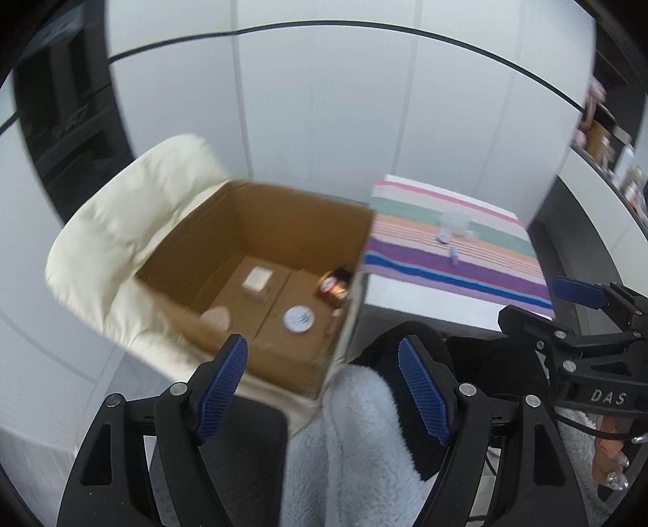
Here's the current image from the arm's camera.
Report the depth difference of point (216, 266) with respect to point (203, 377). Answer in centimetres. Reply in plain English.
Point (216, 266) is farther by 42.7 centimetres.
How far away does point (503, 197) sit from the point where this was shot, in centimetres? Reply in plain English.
Around 106.0 centimetres.
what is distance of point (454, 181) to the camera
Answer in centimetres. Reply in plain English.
Looks like 112.1 centimetres.
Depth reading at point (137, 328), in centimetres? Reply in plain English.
That's 35.4 centimetres.
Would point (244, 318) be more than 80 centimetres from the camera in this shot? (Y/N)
N
